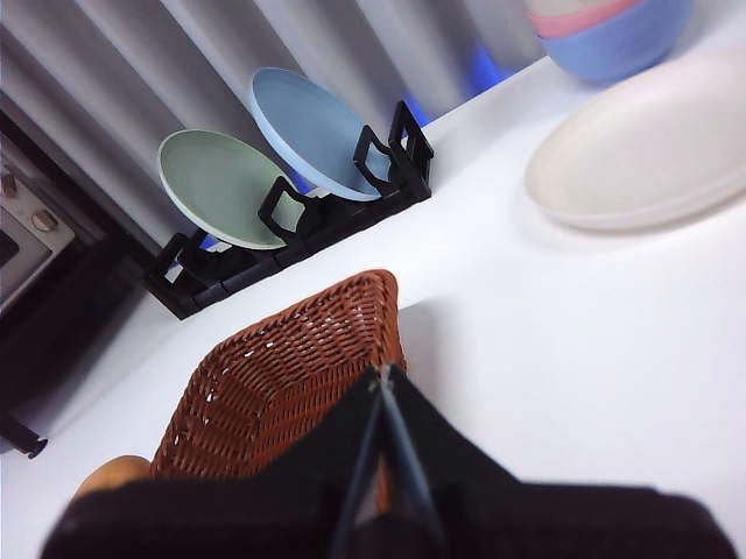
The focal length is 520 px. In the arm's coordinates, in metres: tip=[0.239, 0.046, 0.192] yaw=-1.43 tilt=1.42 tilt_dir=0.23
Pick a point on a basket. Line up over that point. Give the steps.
Basket: at (268, 383)
Spot straight below the gripper: below the image
Gap right in the image ≈ -0.188 m
Gap up in the image ≈ 0.241 m
Image right, in the arm's axes = (cos(yaw), sin(yaw)) = (cos(-1.43), sin(-1.43)) = (0.140, -0.990)
Image up, in the arm's axes = (-sin(yaw), cos(yaw)) = (0.990, 0.140)
Move = gap right × image right + gap up × image up = -0.188 × (0.140, -0.990) + 0.241 × (0.990, 0.140) = (0.212, 0.220) m
Goal = tip + move = (0.239, 0.046) + (0.212, 0.220) = (0.451, 0.266) m
Length of the move = √(0.212² + 0.220²) = 0.306 m
Lined up before the move (within 0.02 m)? 0.306 ≥ 0.02, so no
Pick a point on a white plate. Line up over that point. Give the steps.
White plate: at (651, 154)
Spot straight below the gripper: below the image
Gap right in the image ≈ 0.163 m
Gap up in the image ≈ 0.316 m
Image right, in the arm's axes = (cos(yaw), sin(yaw)) = (cos(-1.43), sin(-1.43)) = (0.140, -0.990)
Image up, in the arm's axes = (-sin(yaw), cos(yaw)) = (0.990, 0.140)
Move = gap right × image right + gap up × image up = 0.163 × (0.140, -0.990) + 0.316 × (0.990, 0.140) = (0.336, -0.117) m
Goal = tip + move = (0.239, 0.046) + (0.336, -0.117) = (0.575, -0.071) m
Length of the move = √(0.336² + (-0.117)²) = 0.356 m
Lined up before the move (within 0.02 m)? 0.356 ≥ 0.02, so no
